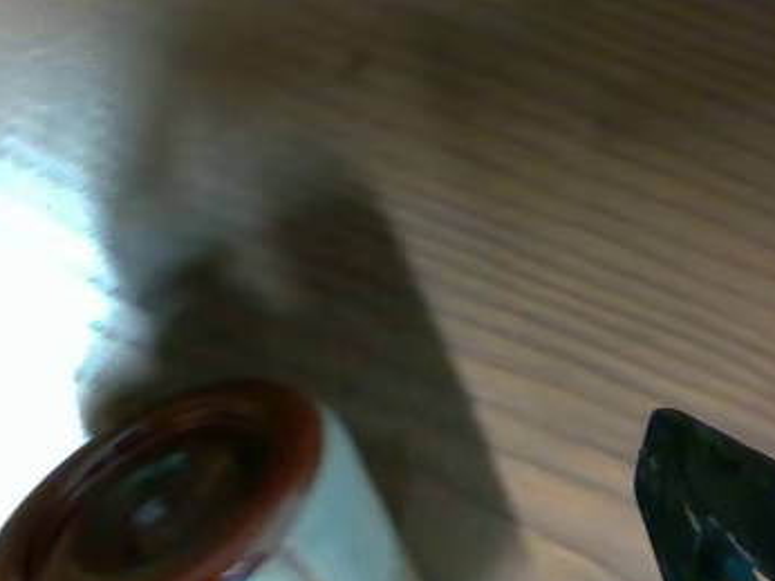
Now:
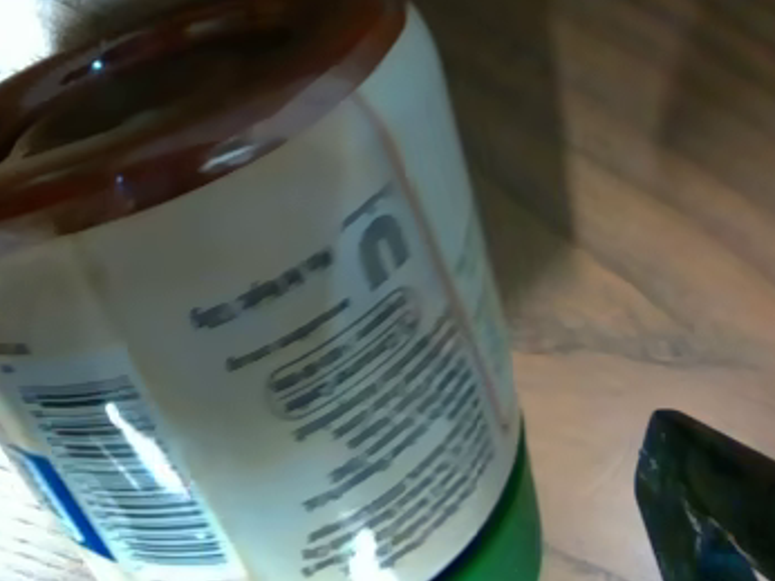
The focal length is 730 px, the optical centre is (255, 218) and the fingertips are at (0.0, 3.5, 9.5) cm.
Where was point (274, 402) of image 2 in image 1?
out of view
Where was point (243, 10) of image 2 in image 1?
[221, 405]
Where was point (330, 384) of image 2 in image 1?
out of view
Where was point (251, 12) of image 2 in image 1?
[226, 409]
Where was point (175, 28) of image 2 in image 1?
[171, 417]
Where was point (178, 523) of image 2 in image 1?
out of view
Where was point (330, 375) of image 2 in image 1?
out of view
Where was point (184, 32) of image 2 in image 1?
[178, 421]
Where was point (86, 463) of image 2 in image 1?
out of view
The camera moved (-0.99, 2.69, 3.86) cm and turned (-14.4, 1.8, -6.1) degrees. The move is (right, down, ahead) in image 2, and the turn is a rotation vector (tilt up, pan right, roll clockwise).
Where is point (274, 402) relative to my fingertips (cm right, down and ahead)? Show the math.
Match in image 1: out of view, so can't triangulate
Estimated depth ≈ 7.5 cm
Right of the camera = (x - centre x) · depth / focal length = (274 - 255) · 7.5 / 730 = 0.2 cm
Down from the camera = (y - centre y) · depth / focal length = (402 - 218) · 7.5 / 730 = 1.9 cm
From the fingertips = (right, down, depth) - fingertips = (0.2, 1.9, 7.5) - (0.0, 3.5, 9.5) = (0.2, -1.6, -2.0) cm
Is that point where the fingertips would close? no
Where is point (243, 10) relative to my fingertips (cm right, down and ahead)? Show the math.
Match in image 1: (221, 405)
Lens distortion: small
Corrected for the turn = (221, 405) rotated by (14.4, -1.8, 6.1) degrees = (190, 212)
Disparity in y = 212 - 10 = 202 px
Pixels from centre = 212 - 218 = -6 px
Depth = (focal length · move down - pixels from centre · move ahead) / disparity = (730 · 2.69 - (-6) · 3.86) / 202 = (1963.7 - (-23.16)) / 202 = 1986.86 / 202 = 9.8 cm
Right of the camera = (x - centre x) · depth / focal length = (243 - 255) · 9.8 / 730 = -0.2 cm
Down from the camera = (y - centre y) · depth / focal length = (10 - 218) · 9.8 / 730 = -2.8 cm
From the fingertips = (right, down, depth) - fingertips = (-0.2, -2.8, 9.8) - (0.0, 3.5, 9.5) = (-0.2, -6.3, 0.3) cm
Is that point where the fingertips would close? no
